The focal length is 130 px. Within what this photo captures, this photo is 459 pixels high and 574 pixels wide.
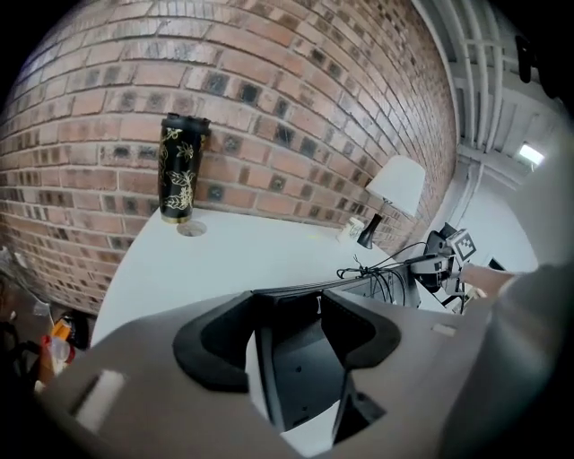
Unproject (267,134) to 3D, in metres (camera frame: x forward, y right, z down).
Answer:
(0.283, -0.043, -0.219)

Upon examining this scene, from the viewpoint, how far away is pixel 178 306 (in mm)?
115

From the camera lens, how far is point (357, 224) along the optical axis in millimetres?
406

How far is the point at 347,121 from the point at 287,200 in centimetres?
31.3

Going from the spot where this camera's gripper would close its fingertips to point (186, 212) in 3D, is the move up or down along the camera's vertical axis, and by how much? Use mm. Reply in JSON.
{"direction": "up", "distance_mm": 82}

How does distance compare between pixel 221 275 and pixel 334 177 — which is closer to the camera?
pixel 221 275

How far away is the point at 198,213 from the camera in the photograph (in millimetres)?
287

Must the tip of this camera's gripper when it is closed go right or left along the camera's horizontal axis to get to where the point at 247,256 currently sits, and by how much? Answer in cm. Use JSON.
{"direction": "left", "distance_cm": 7.6}

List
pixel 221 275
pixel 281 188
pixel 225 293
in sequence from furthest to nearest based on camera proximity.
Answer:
pixel 281 188 → pixel 221 275 → pixel 225 293

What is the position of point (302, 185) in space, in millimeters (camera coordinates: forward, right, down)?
(395, 50, -128)

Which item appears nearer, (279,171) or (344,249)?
(279,171)

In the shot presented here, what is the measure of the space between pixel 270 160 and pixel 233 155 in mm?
91

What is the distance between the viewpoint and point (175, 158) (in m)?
0.165

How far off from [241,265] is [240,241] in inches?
2.58

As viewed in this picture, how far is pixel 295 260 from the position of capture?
0.273m

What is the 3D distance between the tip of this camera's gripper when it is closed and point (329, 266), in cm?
21.0

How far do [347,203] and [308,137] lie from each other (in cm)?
31.1

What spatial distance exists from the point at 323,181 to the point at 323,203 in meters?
0.080

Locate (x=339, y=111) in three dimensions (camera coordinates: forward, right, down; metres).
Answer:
(0.305, 0.154, -0.335)

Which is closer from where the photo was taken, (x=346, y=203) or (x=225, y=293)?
(x=225, y=293)

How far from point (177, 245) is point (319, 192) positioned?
0.408m

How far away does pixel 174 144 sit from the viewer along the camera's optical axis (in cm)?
15.2

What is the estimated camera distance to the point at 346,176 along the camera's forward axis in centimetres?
44.3

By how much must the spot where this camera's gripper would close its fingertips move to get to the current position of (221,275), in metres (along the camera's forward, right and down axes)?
(0.068, -0.101, 0.016)

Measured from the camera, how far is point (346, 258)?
1.176 ft

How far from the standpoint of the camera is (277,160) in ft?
1.073

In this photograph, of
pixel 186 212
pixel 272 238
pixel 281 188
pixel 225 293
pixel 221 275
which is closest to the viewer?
pixel 225 293
